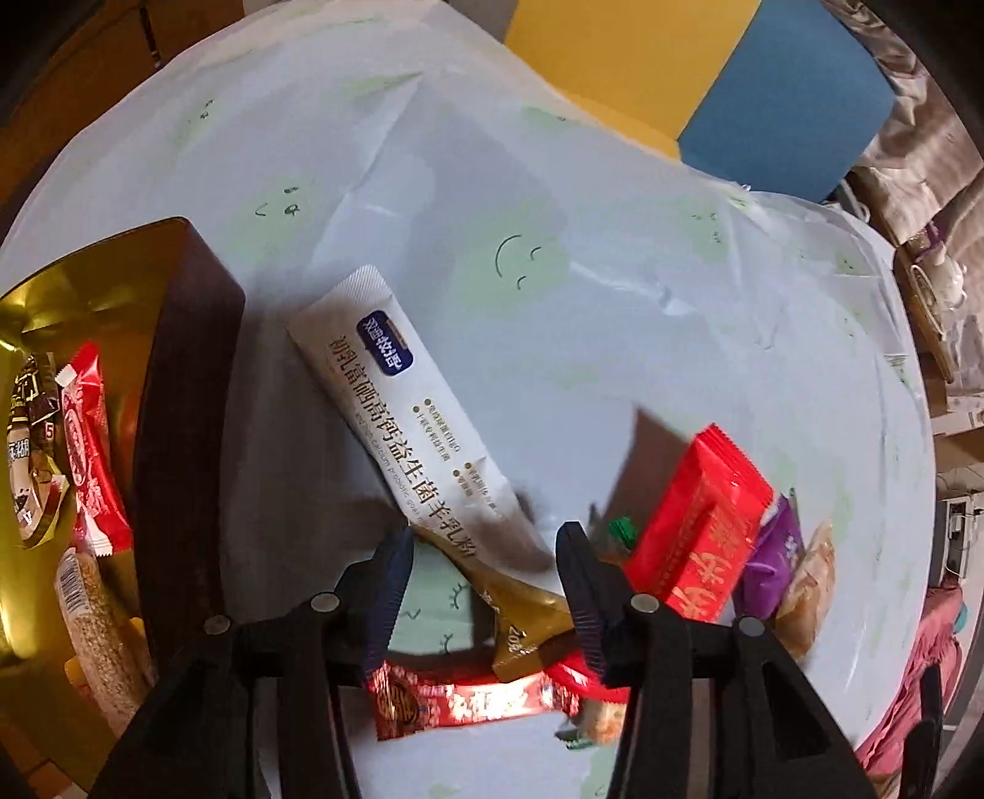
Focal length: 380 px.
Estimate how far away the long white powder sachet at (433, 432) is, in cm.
14.2
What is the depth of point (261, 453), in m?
0.128
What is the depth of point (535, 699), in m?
0.114
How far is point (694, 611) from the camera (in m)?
0.115
